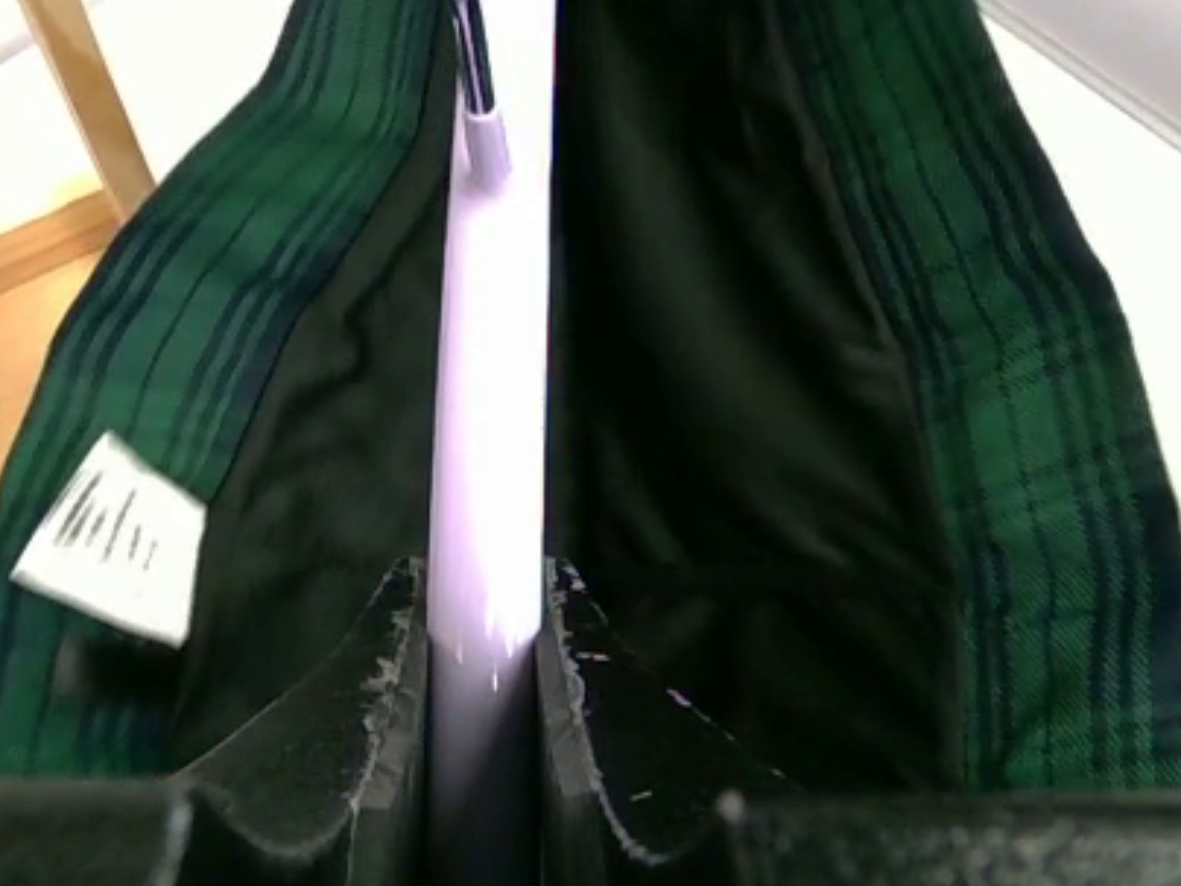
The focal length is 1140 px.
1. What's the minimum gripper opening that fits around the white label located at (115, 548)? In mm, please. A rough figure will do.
About 29 mm.
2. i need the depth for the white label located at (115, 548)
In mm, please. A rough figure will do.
Depth: 212 mm.
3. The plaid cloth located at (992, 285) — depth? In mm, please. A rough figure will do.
233 mm from the camera.
